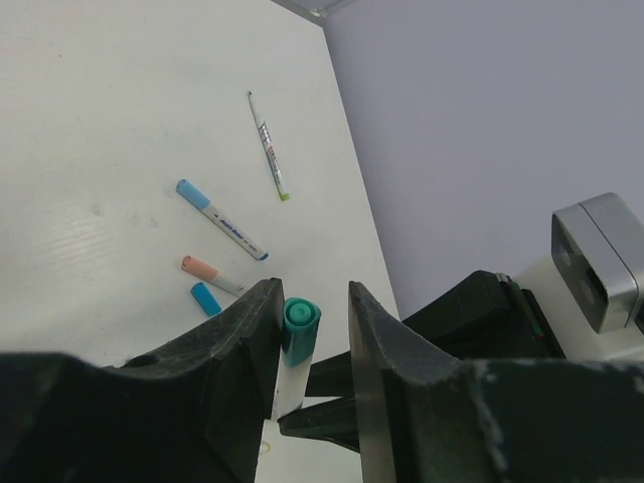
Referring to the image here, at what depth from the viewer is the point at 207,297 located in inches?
13.40

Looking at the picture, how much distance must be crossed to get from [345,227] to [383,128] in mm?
239

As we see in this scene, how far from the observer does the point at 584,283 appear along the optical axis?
15.0cm

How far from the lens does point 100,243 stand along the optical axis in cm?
27.1

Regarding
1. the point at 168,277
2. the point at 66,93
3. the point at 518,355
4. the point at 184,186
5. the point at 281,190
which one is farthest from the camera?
the point at 281,190

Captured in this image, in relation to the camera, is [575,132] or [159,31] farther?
[575,132]

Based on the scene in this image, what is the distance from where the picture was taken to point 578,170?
0.612m

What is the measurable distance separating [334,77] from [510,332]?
61.3 centimetres

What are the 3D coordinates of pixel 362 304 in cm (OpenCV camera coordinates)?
(1.0, 1.7, 11.3)

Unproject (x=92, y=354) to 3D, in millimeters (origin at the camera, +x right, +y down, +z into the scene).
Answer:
(-152, 71, 253)

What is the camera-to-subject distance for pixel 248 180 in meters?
0.426

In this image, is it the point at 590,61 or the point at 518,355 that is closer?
the point at 518,355

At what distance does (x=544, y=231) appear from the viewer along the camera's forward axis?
2.149ft

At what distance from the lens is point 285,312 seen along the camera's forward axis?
0.129 metres

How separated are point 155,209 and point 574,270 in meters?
0.288

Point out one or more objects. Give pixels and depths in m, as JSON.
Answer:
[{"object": "teal cap", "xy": [299, 324], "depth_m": 0.128}, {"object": "blue-capped pen", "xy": [219, 218], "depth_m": 0.369}]

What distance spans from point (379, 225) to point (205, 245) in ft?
1.589

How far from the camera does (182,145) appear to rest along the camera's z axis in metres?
0.353
